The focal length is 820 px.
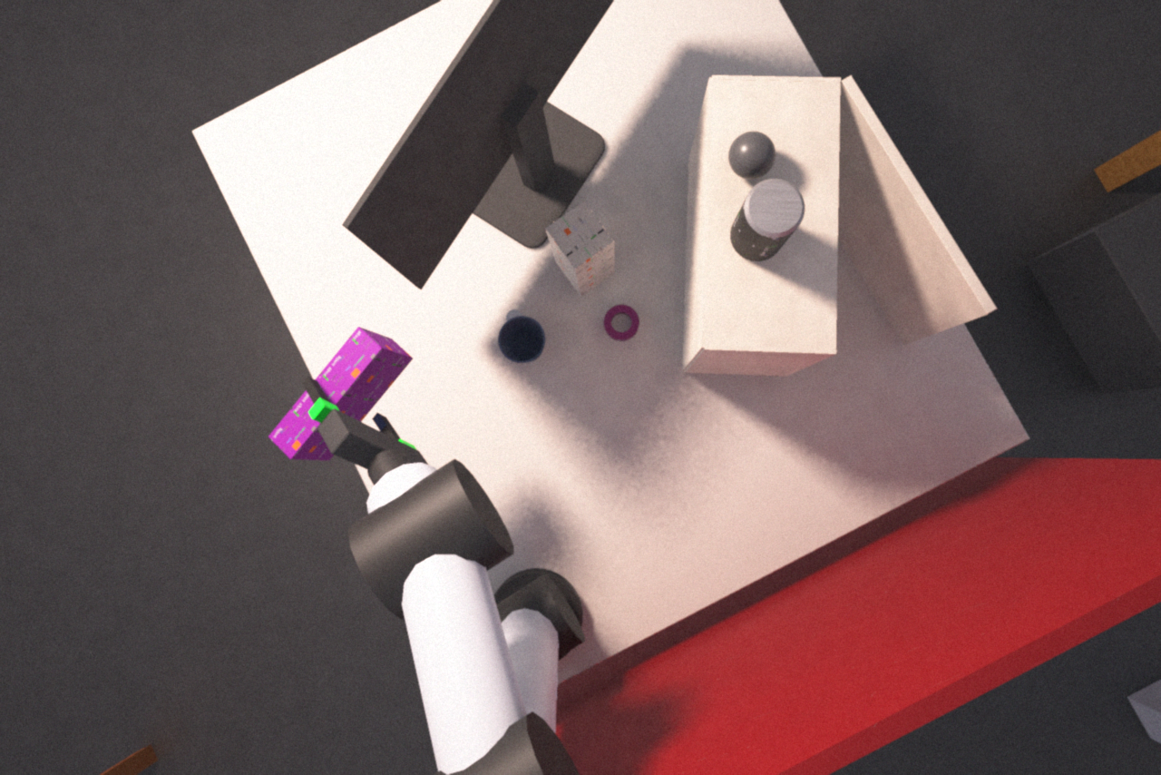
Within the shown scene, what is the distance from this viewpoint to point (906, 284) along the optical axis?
116.7 cm

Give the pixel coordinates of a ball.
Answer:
(752, 155)

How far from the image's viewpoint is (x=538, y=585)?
3.775ft

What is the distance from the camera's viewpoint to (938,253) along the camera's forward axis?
1.035m

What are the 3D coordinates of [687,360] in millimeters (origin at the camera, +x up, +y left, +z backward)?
(40, -158, -1222)

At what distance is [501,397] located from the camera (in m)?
1.314

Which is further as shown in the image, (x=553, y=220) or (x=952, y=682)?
(x=553, y=220)

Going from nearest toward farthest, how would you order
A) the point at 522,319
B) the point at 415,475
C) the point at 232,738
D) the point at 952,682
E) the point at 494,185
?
1. the point at 952,682
2. the point at 415,475
3. the point at 522,319
4. the point at 494,185
5. the point at 232,738

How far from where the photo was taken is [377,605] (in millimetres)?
2160

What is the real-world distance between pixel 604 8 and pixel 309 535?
1560 millimetres

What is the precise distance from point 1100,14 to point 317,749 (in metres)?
2.835

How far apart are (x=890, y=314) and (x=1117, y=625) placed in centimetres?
138.4

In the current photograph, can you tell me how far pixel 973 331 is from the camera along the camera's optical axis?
7.057ft

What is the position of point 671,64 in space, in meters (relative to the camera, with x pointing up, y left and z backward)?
(0.526, -0.149, -1.345)

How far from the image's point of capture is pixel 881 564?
1.178 m

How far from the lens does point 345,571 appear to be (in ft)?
7.123

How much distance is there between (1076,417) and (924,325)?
1.235 metres

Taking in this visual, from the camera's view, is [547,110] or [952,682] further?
[547,110]
